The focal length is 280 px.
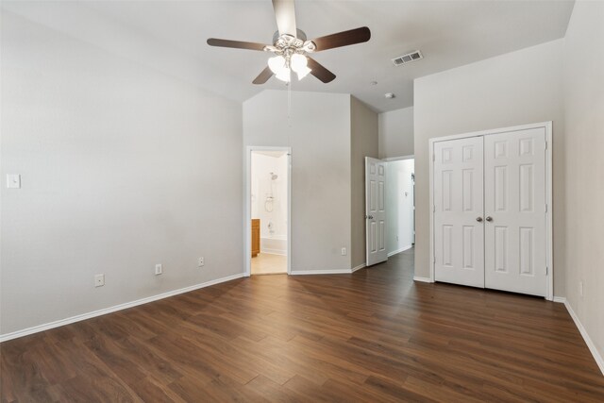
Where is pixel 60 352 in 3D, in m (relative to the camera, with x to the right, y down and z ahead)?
(-1.97, 1.23, 2.28)

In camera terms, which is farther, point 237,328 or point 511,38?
point 511,38

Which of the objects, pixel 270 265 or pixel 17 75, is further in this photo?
pixel 270 265

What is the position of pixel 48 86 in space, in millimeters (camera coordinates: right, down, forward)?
(-2450, -1113, 2701)

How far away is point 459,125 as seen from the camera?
3916 millimetres

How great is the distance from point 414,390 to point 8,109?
394 cm

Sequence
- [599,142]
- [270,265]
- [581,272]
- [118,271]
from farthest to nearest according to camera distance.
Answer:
[270,265] → [118,271] → [581,272] → [599,142]

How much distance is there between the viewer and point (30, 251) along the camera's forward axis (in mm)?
2607

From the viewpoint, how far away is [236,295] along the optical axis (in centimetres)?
364

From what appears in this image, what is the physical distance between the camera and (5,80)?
246 cm

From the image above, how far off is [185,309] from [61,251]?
53.4 inches

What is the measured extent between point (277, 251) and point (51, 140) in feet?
16.0

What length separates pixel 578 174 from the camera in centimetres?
262

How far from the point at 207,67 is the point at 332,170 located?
2462 millimetres

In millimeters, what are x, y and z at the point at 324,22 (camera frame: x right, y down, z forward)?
(228, -1843, 2871)

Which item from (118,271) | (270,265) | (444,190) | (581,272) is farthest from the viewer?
(270,265)

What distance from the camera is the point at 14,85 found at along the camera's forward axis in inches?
99.0

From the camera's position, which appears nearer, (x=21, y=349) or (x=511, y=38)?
(x=21, y=349)

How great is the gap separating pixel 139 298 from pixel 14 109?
7.42ft

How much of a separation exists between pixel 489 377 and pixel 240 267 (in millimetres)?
3561

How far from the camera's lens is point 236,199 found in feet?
14.9

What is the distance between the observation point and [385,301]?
11.0 feet

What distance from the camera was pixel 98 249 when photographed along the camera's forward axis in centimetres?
304
